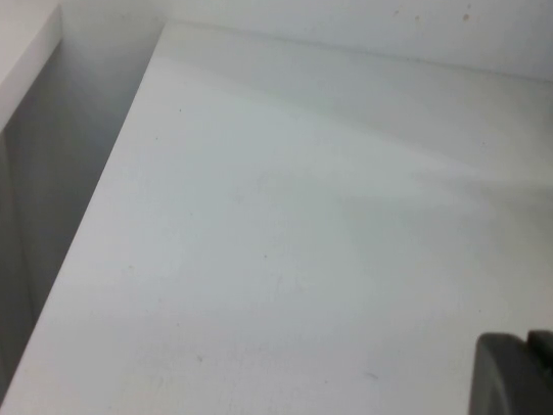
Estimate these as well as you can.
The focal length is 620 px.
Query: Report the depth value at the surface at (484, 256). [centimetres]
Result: 37 centimetres.
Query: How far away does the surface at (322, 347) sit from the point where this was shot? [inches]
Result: 12 inches.
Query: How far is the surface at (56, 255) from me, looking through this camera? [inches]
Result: 27 inches.
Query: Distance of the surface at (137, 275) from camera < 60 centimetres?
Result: Yes.
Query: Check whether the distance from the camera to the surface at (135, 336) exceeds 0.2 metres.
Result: Yes.
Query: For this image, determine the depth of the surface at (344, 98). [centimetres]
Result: 50 centimetres.
